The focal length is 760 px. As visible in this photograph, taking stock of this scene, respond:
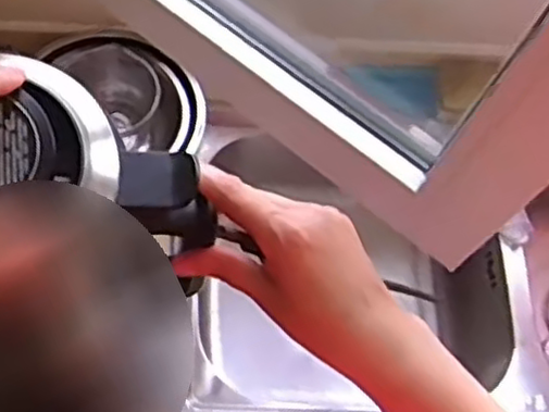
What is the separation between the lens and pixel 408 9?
35.70 inches

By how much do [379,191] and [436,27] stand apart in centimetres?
33.0

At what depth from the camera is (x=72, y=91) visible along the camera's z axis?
0.383 metres

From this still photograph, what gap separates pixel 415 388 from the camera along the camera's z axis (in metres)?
0.426

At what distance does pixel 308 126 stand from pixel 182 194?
1.005 feet

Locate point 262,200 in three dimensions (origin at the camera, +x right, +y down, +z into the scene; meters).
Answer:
(-0.008, -0.003, 0.408)

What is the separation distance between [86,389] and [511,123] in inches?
19.46

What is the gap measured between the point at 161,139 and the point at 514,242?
1.472ft

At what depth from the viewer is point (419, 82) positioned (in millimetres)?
966

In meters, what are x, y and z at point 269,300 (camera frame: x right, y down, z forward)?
(-0.004, 0.053, 0.428)

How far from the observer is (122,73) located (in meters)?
0.876

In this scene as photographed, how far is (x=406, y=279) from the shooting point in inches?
42.96

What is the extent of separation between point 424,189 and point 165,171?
0.312 meters

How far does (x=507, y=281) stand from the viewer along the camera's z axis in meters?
0.968

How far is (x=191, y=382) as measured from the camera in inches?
32.58

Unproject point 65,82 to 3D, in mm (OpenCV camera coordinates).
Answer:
(-109, -65, 386)

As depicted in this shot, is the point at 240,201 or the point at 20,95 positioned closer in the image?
the point at 20,95

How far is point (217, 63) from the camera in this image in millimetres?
684

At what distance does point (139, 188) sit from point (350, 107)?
1.053 feet
